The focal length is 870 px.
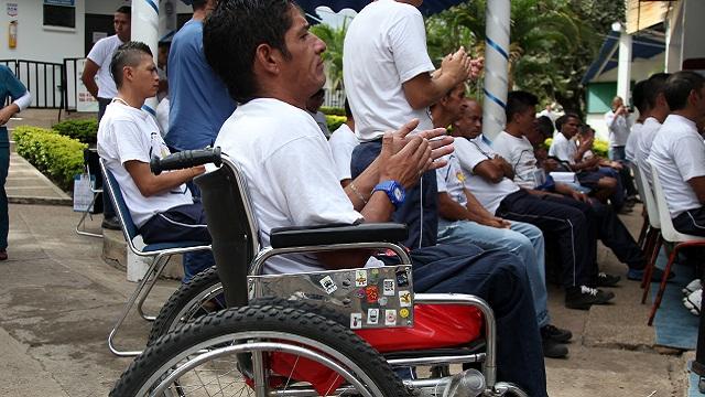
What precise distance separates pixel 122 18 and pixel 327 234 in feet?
19.7

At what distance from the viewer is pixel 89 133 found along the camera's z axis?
1363cm

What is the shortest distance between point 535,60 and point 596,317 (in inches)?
865

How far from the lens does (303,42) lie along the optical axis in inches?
103

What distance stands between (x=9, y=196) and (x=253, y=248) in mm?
8163

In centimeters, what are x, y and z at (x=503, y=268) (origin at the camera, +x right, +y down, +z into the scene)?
(47, 22, 269)

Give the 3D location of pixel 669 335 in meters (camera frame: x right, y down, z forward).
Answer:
(1.90, 0.82, 5.20)

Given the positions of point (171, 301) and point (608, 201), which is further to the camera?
point (608, 201)

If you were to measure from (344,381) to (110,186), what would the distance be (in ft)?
7.76

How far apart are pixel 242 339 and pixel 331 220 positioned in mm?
401

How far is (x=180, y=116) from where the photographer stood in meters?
4.76

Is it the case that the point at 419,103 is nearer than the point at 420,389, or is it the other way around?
the point at 420,389

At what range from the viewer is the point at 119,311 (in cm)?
529

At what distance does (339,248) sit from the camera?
2.36 m

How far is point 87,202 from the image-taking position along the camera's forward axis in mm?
8000

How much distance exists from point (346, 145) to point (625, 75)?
18.0 meters

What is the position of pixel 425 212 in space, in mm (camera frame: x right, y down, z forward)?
(308, 58, 3652)

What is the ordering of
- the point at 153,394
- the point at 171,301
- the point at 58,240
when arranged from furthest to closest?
the point at 58,240, the point at 171,301, the point at 153,394

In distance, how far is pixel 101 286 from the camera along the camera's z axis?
235 inches

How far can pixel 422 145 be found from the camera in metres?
2.76

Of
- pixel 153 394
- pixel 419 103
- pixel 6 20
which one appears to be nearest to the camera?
pixel 153 394

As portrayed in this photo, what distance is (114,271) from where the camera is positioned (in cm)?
656

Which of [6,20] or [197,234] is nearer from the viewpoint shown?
[197,234]
